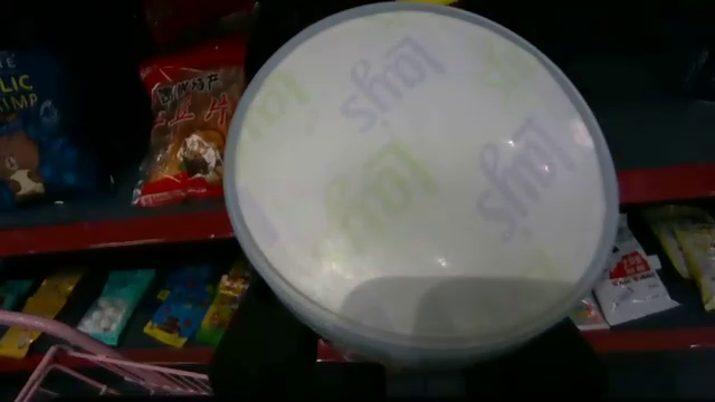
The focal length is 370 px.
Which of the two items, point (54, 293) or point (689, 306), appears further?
point (54, 293)

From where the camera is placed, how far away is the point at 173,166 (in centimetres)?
52.7

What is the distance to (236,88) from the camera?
0.557 meters

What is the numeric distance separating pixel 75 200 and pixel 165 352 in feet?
1.438

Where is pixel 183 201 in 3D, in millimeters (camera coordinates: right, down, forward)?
(-259, -10, 531)

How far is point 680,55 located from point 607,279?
0.418 metres

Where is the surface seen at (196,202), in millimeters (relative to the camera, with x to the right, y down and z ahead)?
(-238, -9, 524)

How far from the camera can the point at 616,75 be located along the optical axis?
56.8cm

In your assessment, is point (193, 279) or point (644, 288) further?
point (193, 279)

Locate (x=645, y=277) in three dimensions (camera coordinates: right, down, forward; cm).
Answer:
(57.2, 13.8, 72.9)

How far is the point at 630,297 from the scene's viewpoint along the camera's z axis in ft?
2.345

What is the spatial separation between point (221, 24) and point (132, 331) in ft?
2.652

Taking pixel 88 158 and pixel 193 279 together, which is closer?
pixel 88 158

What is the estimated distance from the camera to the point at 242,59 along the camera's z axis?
0.574 m

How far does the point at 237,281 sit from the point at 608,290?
2.693 feet

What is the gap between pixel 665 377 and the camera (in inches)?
38.05

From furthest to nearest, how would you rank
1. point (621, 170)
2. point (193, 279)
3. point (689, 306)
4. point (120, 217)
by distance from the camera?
point (193, 279)
point (689, 306)
point (120, 217)
point (621, 170)

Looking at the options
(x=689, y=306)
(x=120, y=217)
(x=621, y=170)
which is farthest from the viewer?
(x=689, y=306)

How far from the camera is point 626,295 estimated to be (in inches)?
28.25

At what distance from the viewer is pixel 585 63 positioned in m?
0.600

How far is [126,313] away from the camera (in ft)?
3.224

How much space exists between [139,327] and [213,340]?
28.4 cm

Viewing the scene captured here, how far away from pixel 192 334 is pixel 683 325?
1020 mm
